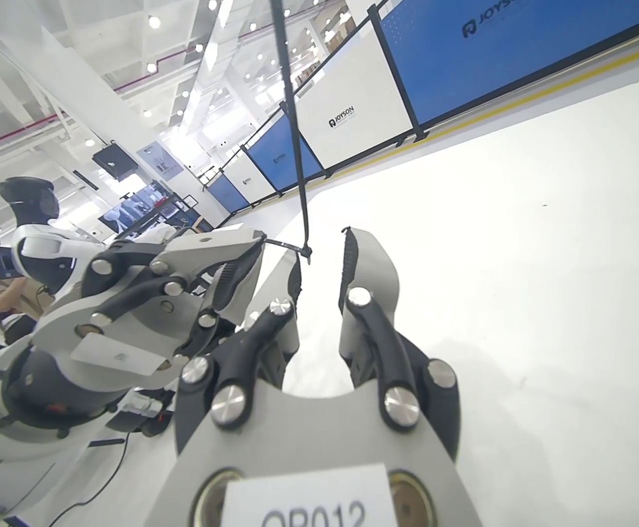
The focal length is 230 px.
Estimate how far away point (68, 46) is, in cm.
310.1
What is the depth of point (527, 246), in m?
0.205
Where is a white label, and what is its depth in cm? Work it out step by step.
Location: (353, 496)
Edge pixels: (225, 495), (390, 495)
Span in the image = 390 - 225 = 165 px
True span ≈ 3.2 cm
Distance from the camera = focal length × true span / span in the image = 230 × 3.2 / 165 = 4.5 cm
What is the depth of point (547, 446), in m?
0.118
